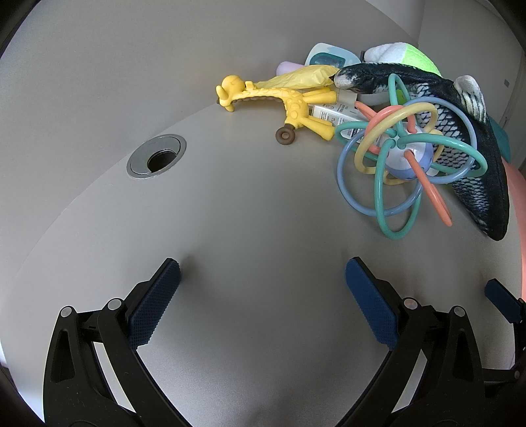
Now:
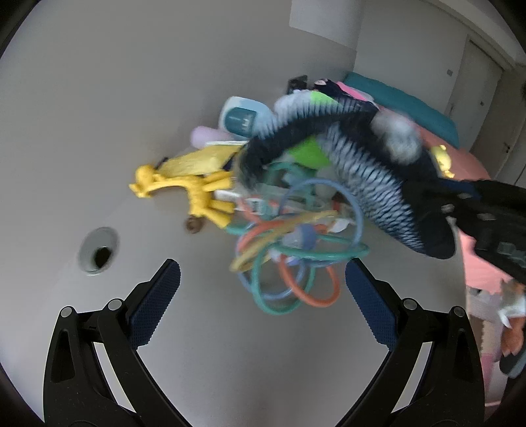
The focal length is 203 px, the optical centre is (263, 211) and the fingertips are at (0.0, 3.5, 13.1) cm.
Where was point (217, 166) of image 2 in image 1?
[321, 78]
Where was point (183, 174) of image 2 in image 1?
[278, 87]
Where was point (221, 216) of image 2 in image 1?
[324, 127]
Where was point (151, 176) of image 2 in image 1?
[240, 84]
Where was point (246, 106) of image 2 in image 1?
[334, 53]
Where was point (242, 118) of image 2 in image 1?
[329, 62]
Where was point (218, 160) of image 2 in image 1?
[323, 72]
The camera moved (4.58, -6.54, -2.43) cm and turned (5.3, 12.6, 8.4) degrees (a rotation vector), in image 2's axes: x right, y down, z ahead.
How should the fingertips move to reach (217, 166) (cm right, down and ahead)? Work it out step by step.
Same point in image 1: (321, 78)
Lens distortion: too large to triangulate
Depth ≈ 19.4 cm
Right of the camera ≈ -4.6 cm
Down from the camera ≈ -4.5 cm
From the fingertips = (right, down, depth) - fingertips = (-4.6, -4.5, 19.4) - (0.0, 3.5, 13.1) = (-4.6, -8.0, 6.3) cm
Between the fingers? no
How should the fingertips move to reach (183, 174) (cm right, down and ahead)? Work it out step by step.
Same point in image 1: (278, 87)
Lens distortion: too large to triangulate
Depth ≈ 21.3 cm
Right of the camera ≈ -9.0 cm
Down from the camera ≈ -4.2 cm
From the fingertips = (right, down, depth) - fingertips = (-9.0, -4.2, 21.3) - (0.0, 3.5, 13.1) = (-9.0, -7.7, 8.2) cm
Between the fingers? no
